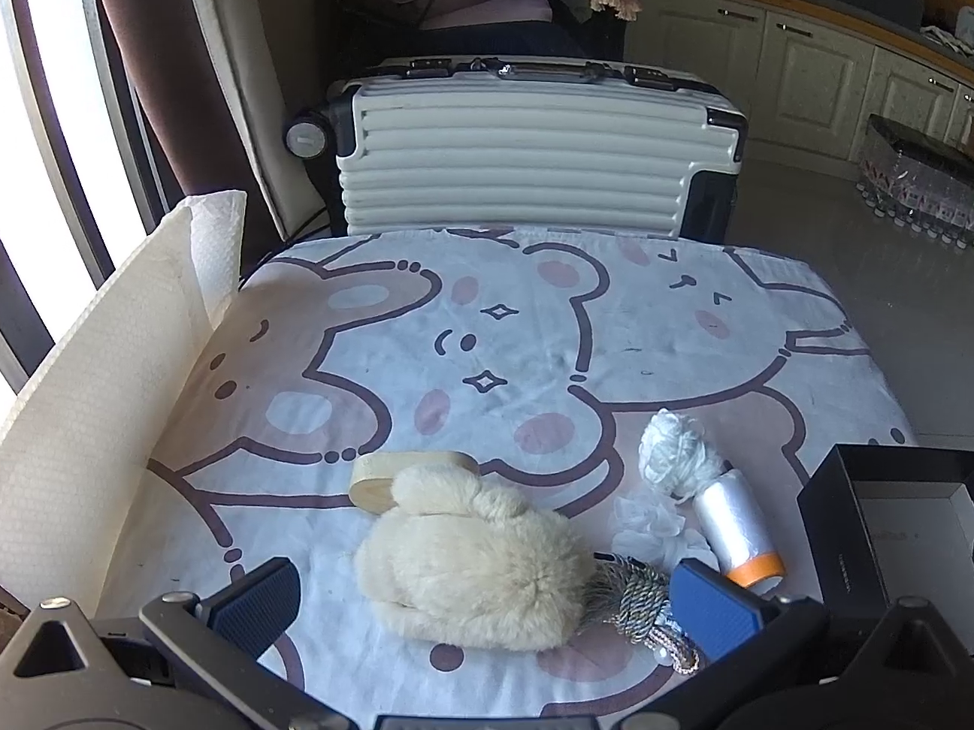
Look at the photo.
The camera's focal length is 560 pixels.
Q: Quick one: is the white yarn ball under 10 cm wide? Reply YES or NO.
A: YES
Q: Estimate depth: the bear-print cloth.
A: 50.8 cm
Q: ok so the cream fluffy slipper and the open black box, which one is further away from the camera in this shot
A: the open black box
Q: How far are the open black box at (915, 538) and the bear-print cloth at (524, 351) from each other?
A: 39.4 cm
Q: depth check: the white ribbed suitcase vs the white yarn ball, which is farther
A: the white ribbed suitcase
